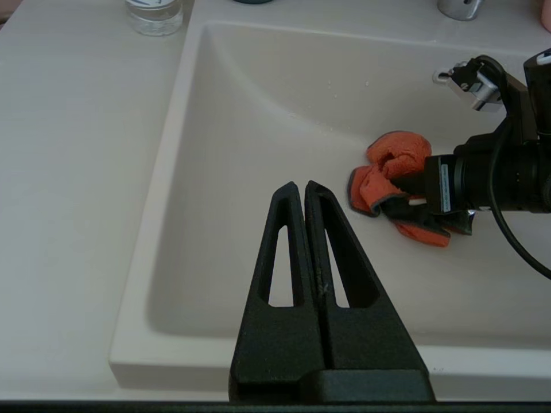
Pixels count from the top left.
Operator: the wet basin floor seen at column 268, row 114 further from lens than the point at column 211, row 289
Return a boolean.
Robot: true
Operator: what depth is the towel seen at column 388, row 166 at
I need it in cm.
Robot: 40 cm
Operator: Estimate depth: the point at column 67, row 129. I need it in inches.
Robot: 14 in
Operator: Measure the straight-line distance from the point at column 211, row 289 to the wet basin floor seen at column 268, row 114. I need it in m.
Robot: 0.22 m
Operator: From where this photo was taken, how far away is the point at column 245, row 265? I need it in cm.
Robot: 33 cm
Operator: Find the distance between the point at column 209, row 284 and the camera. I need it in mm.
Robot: 309 mm
